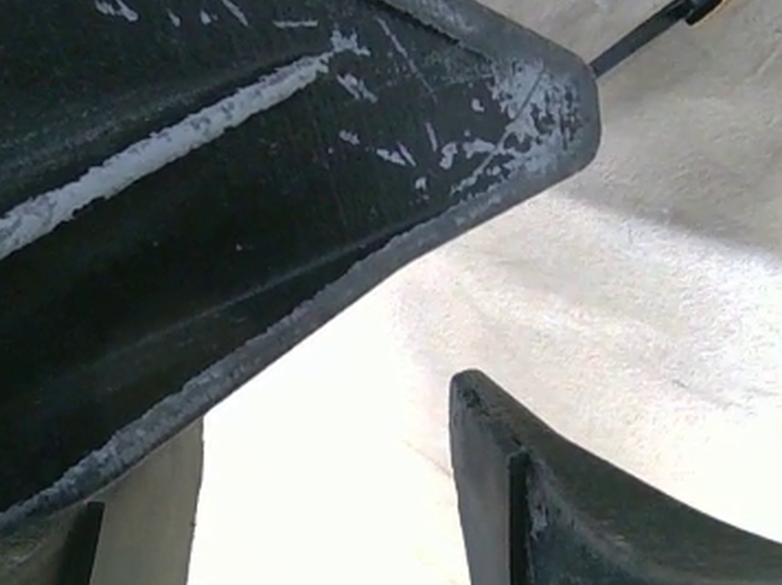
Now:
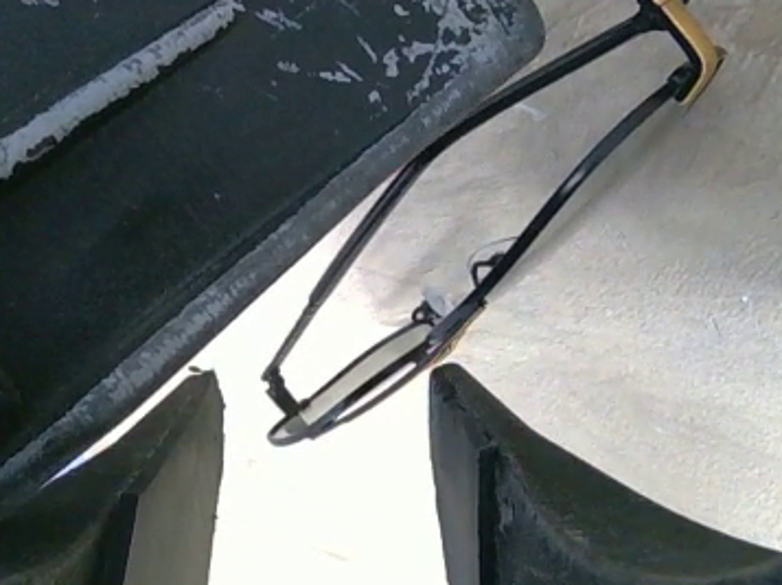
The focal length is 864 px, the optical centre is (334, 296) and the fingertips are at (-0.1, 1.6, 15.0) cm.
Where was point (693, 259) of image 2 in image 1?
[625, 162]
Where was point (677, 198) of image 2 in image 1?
[630, 100]
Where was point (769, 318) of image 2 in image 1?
[683, 234]
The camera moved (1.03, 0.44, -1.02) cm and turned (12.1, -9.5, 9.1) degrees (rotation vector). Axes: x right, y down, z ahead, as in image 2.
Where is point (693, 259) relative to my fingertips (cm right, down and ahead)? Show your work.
In image 1: (625, 162)
Lens distortion: small
With the camera's turn undone = (625, 162) rotated by (-12.1, 9.5, -9.1) degrees = (777, 284)
Disparity in x = 777 - 693 = 84 px
Pixels from centre = 777 - 334 = 443 px
Depth = (focal length × move right - pixels from centre × move ahead) / disparity = (864 × 1.03 - 443 × (-1.02)) / 84 = (889.92 - (-451.86)) / 84 = 1341.78 / 84 = 16.0 cm
Right of the camera = (x - centre x) × depth / focal length = (693 - 334) × 16.0 / 864 = 6.6 cm
Down from the camera = (y - centre y) × depth / focal length = (259 - 296) × 16.0 / 864 = -0.7 cm
Offset = (right, down, depth) - fingertips = (6.6, -0.7, 16.0) - (-0.1, 1.6, 15.0) = (6.7, -2.3, 1.0) cm
Between the fingers? no
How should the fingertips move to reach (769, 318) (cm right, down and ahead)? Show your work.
In image 1: (683, 234)
Lens distortion: small
With the camera's turn undone = (683, 234) rotated by (-12.1, 9.5, -9.1) degrees = (862, 348)
Disparity in x = 862 - 769 = 93 px
Pixels from centre = 862 - 334 = 528 px
Depth = (focal length × move right - pixels from centre × move ahead) / disparity = (864 × 1.03 - 528 × (-1.02)) / 93 = (889.92 - (-538.56)) / 93 = 1428.48 / 93 = 15.4 cm
Right of the camera = (x - centre x) × depth / focal length = (769 - 334) × 15.4 / 864 = 7.8 cm
Down from the camera = (y - centre y) × depth / focal length = (318 - 296) × 15.4 / 864 = 0.4 cm
Offset = (right, down, depth) - fingertips = (7.8, 0.4, 15.4) - (-0.1, 1.6, 15.0) = (7.9, -1.2, 0.4) cm
Between the fingers? no
